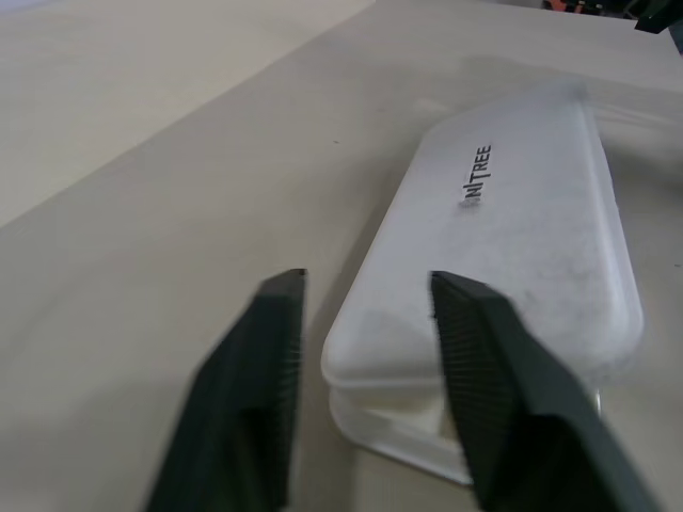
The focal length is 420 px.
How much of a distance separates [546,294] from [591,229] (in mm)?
27

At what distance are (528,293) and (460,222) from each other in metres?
0.05

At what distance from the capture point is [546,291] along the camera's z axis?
11.9 cm

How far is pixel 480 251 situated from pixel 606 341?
50mm

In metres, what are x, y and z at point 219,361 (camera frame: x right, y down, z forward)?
(-0.021, 0.018, 0.074)

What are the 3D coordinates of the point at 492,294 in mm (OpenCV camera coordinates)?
(30, 7, 83)

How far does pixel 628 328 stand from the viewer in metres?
0.10

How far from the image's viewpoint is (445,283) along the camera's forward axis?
0.10m

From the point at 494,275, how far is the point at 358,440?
0.07 meters

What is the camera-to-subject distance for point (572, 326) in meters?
0.11

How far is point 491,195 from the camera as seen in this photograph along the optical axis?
168 millimetres

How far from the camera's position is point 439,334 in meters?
0.10

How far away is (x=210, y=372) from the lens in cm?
7.3

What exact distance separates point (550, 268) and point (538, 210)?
3.2cm

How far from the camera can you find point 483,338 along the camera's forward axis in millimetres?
72

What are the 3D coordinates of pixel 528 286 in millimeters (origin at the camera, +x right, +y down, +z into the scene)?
(56, 8, 123)

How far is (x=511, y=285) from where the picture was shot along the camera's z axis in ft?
0.41
